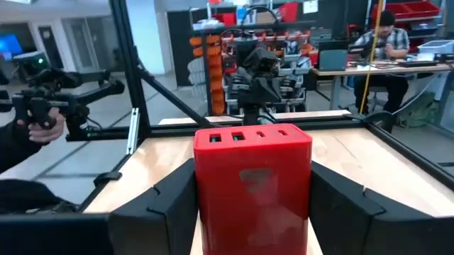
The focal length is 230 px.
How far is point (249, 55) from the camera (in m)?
0.601
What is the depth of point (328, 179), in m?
0.081
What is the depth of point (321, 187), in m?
0.083
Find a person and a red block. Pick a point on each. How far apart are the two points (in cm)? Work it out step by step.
Person: pixel (32, 134), depth ≈ 58.6 cm
Red block: pixel (252, 180), depth ≈ 8.6 cm
Offset in the image plane ≈ 51.3 cm
Depth offset = 58.6 − 8.6 = 50.0 cm
Straight-line distance = √(offset in the image plane² + depth offset²) = √(51.3² + 50.0²) = 71.6 cm
